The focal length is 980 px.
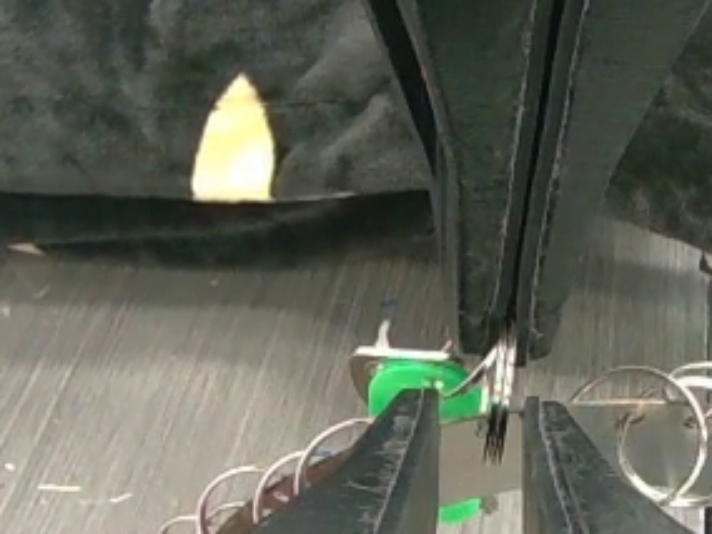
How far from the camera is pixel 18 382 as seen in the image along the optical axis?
0.459 meters

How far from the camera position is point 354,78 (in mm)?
381

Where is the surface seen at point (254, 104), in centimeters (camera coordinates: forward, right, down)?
(39.4, -3.8, -6.3)

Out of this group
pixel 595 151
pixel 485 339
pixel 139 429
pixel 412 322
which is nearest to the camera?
pixel 595 151

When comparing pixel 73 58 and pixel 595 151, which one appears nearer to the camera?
pixel 595 151

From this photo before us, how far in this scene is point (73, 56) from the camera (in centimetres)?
38.9

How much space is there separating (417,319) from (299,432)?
0.081 metres

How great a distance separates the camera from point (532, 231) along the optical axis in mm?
130

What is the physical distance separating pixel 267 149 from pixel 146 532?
6.34 inches

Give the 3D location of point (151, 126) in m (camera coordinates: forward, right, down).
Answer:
(0.395, -0.077, -0.054)

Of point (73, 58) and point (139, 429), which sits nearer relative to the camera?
point (73, 58)

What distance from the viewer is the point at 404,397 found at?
0.139 metres

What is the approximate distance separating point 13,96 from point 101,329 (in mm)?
125

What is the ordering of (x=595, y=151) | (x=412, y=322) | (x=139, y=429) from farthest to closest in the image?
(x=412, y=322) → (x=139, y=429) → (x=595, y=151)

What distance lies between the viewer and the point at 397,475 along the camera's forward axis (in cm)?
10.6

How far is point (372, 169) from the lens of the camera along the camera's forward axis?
367 mm

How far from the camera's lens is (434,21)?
106 mm

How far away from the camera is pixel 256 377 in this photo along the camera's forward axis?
1.489 ft

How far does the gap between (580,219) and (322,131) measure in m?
0.268

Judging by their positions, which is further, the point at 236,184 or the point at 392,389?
the point at 236,184

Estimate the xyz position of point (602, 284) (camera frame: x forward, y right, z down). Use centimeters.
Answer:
(48.1, 12.3, 0.9)

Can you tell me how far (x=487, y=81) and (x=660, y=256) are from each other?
0.403 meters
